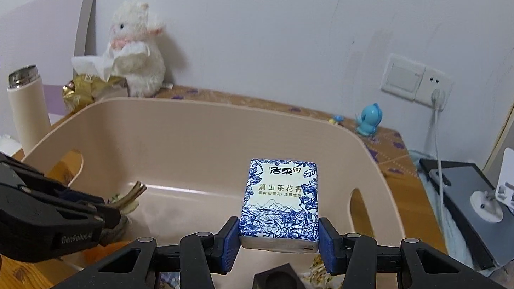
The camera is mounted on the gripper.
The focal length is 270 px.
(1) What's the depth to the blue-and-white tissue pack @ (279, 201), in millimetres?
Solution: 145 mm
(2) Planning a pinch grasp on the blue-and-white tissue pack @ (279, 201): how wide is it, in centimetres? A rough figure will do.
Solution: 4 cm
